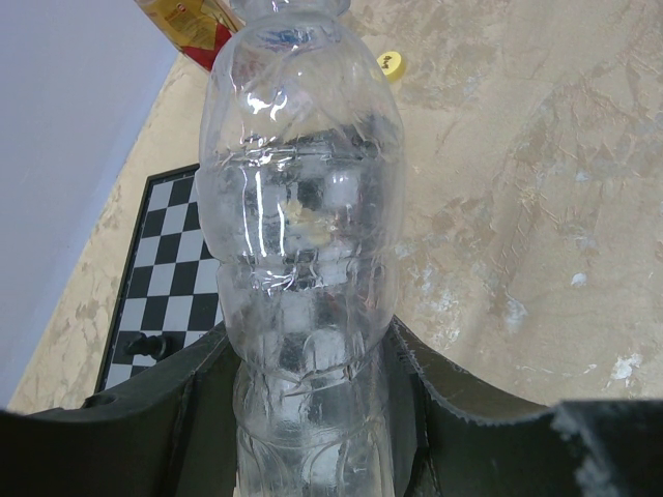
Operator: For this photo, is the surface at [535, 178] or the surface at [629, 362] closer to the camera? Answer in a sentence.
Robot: Measured from the camera, the closer of the surface at [535, 178] and the surface at [629, 362] is the surface at [629, 362].
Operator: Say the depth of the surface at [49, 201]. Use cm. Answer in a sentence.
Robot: The distance between the camera and the surface at [49, 201] comes out to 55.3 cm.
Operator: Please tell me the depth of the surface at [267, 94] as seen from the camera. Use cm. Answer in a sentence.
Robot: The estimated depth of the surface at [267, 94] from the camera is 8.8 cm.
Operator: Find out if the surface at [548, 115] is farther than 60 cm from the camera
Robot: nope
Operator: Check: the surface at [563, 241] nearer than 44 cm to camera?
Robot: yep
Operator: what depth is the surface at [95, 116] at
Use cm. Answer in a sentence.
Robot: The distance between the lens and the surface at [95, 116] is 57.8 cm.
